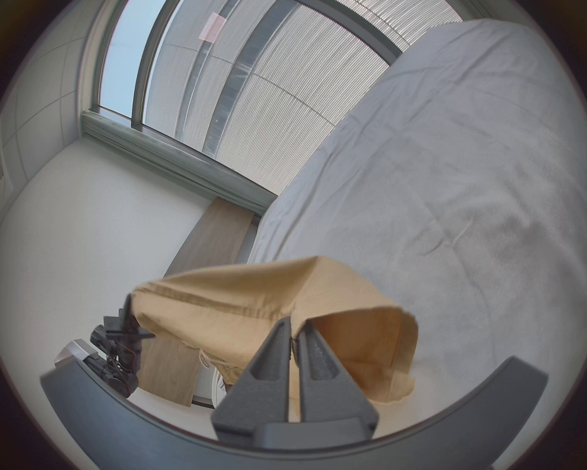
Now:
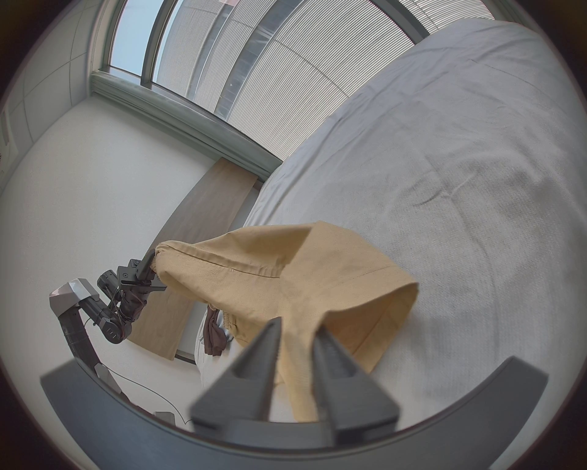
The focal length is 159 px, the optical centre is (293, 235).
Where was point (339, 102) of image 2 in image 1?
[325, 132]
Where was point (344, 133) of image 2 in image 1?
[338, 171]
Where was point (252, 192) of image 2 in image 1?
[251, 228]
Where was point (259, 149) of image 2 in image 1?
[253, 186]
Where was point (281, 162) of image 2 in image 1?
[275, 197]
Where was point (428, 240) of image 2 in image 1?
[436, 287]
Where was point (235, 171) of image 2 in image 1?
[231, 209]
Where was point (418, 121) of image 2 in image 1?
[412, 162]
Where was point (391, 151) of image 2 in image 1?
[391, 195]
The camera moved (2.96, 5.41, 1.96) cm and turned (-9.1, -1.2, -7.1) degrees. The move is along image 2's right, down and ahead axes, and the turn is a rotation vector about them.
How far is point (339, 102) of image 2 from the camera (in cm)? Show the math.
In image 1: (325, 132)
Lens distortion: too large to triangulate
Depth by eye ~ 84.9 cm
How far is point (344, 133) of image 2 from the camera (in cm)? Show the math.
In image 1: (338, 171)
Lens distortion: too large to triangulate
Depth by eye ~ 44.6 cm
